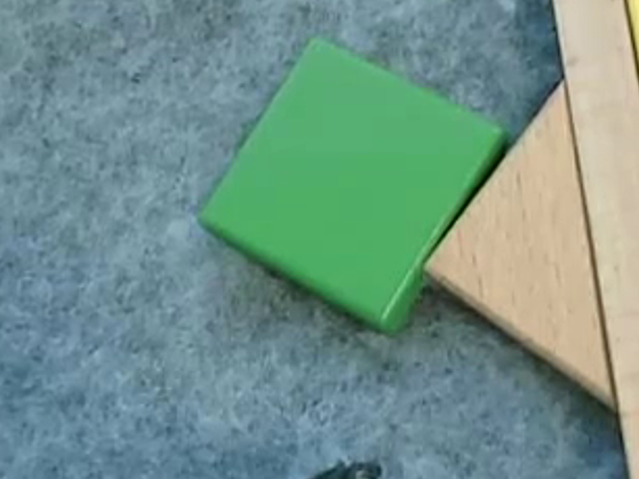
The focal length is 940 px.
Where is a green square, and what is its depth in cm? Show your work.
Pixel: (361, 165)
Opposite edges: (296, 279), (407, 84)
Span in the image = sqrt((407 - 296)^2 + (279 - 84)^2) = 224 px
True span: about 3.5 cm
Depth = focal length * true span / span in the image = 940 * 3.5 / 224 = 14.7 cm
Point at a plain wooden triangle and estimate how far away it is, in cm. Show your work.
Pixel: (513, 259)
Opposite edges: (427, 271), (589, 244)
Span in the image = sqrt((589 - 427)^2 + (271 - 244)^2) = 164 px
True span: about 2.4 cm
Depth = focal length * true span / span in the image = 940 * 2.4 / 164 = 13.8 cm
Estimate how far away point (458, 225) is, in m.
0.14
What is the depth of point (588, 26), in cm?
14.1
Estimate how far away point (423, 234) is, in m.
0.14
